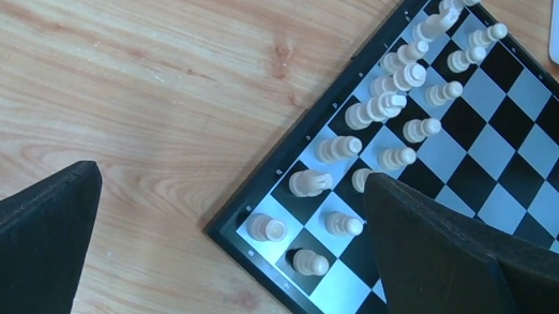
Q1. Sideways distance, fingertips to the board at (512, 164) in cm? Use signs: + is right.
A1. 21.2

Q2. how far in front of the tool tip is the board at (512, 164), along the approach
Answer in cm.
A2. 12.0

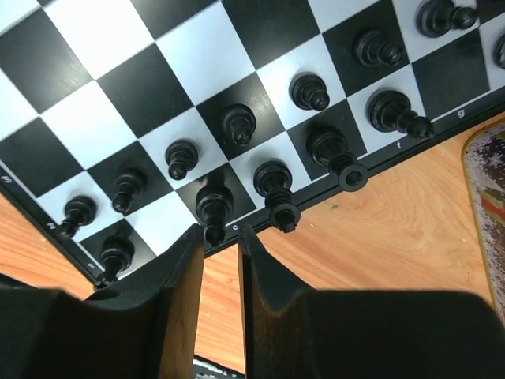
Q3. Sideways distance, fingertips to the square chequered board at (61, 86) in cm? Count right as positive.
A3. -6.9

Q4. how far in front of the tool tip is the square chequered board, along the approach
Answer in cm.
A4. 4.7

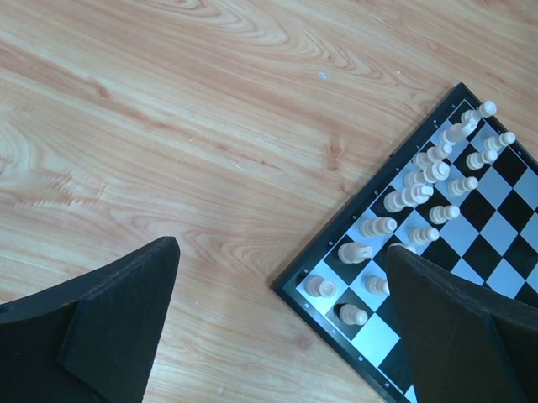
Q5. Sideways distance, fingertips to the board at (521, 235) in cm? Count right as positive.
A5. 23.1

Q6. how far in front of the tool tip is the board, along the approach
Answer in cm.
A6. 12.4

